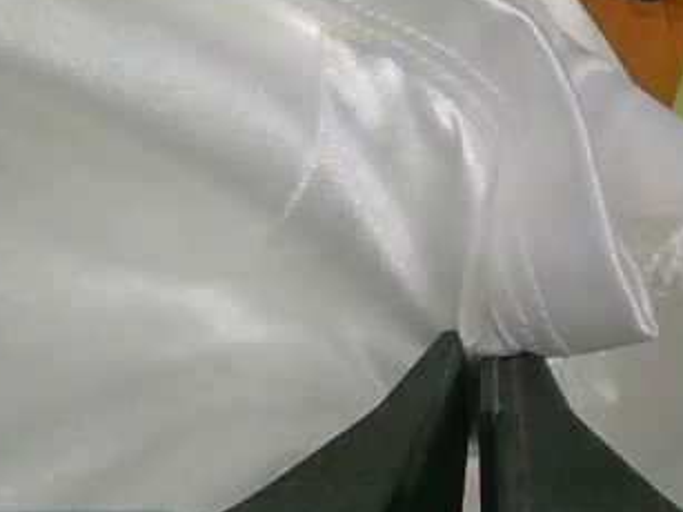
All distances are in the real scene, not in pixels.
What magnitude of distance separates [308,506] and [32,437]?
104 millimetres

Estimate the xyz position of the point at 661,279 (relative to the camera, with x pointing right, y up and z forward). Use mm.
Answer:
(48, -4, 141)

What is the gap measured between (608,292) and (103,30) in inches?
3.39

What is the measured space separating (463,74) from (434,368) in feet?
0.167

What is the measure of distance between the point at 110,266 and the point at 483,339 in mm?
66

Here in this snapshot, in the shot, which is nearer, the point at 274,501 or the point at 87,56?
the point at 274,501

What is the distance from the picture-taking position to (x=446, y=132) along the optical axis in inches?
5.97

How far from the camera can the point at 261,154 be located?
15.8 cm

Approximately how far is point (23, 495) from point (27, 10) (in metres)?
0.080

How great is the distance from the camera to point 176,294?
16.9cm

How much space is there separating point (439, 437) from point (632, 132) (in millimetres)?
69

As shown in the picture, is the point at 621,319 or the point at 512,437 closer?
the point at 512,437

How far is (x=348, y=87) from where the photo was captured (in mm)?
155

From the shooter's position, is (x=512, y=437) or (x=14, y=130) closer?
(x=512, y=437)

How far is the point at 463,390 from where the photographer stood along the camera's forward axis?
0.398 ft

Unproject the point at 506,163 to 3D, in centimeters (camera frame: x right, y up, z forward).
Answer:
(2.6, 1.4, 14.7)

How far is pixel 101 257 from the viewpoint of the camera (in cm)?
16.9

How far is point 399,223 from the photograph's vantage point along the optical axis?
155 millimetres

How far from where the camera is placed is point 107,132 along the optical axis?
160mm

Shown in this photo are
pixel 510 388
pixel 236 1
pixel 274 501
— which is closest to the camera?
pixel 274 501

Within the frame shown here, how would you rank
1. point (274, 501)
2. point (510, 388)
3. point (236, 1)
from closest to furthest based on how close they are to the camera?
point (274, 501) → point (510, 388) → point (236, 1)

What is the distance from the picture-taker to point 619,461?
0.292 feet

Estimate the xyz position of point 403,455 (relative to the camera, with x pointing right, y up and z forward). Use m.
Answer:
(0.006, -0.019, 0.093)
